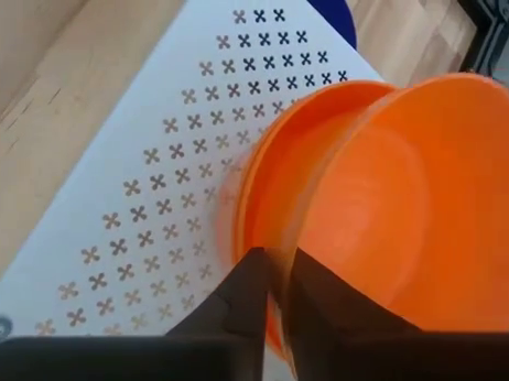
[request] Should the end effector go left or right so it's aligned with the orange mini bowl seen at (428, 226)?
[reply] right
[request] Would moving the gripper 0.03 metres in its pointing direction leave it still before the orange mini bowl seen at (428, 226)?
[reply] yes
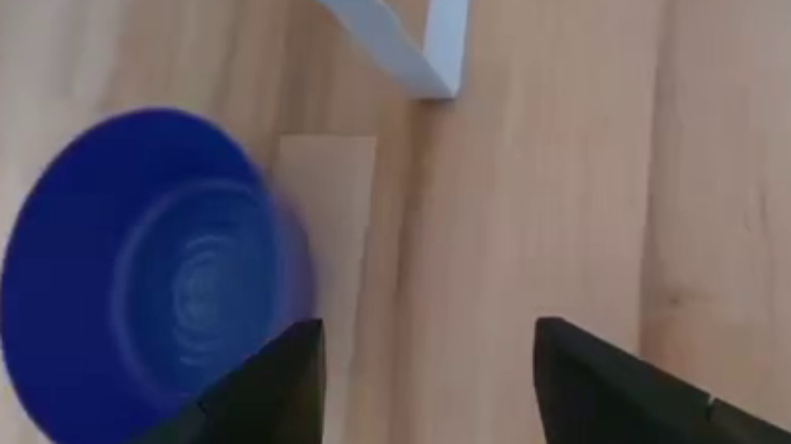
[request] Should the end effector go left or right so it's aligned with the blue mini bowl seen at (159, 271)?
[reply] left
[request] Would moving the gripper 0.3 metres in its pointing direction leave it still before the blue mini bowl seen at (159, 271)?
[reply] no
